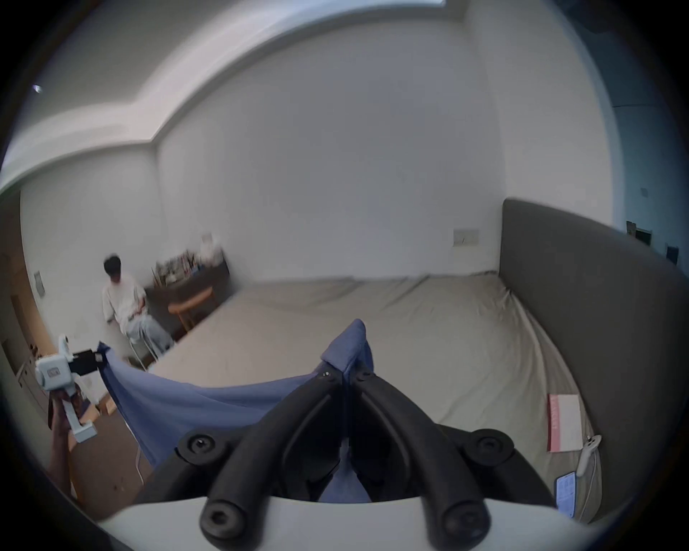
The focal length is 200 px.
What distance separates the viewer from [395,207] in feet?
3.934

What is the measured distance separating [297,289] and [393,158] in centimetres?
109.3

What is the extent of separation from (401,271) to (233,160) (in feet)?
5.169

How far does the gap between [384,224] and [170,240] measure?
2.497 m

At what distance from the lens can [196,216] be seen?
1.660 m

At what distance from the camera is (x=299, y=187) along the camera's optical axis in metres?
1.298

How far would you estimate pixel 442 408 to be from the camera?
0.489 m

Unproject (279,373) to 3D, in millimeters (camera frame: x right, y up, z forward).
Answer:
(-264, -395, 742)

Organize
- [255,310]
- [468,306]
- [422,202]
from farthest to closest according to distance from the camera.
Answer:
[255,310] → [422,202] → [468,306]

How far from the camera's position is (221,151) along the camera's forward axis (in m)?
1.314

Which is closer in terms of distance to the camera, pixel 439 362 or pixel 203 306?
pixel 439 362

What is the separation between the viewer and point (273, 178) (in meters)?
1.317

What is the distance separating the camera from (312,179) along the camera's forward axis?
49.37 inches

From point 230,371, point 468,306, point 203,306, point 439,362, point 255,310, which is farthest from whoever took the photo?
point 203,306

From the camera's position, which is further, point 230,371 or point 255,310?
point 255,310

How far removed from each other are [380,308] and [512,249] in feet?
2.728

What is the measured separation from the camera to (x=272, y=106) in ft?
3.546

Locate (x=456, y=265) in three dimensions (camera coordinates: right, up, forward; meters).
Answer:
(0.747, 0.069, 1.233)

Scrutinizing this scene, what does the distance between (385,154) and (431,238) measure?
599 mm

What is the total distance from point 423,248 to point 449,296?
37.1cm

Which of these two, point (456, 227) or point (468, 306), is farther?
point (456, 227)

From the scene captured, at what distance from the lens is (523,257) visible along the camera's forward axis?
0.771m

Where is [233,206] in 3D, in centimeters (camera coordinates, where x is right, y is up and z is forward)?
(-93.5, 58.6, 149.6)
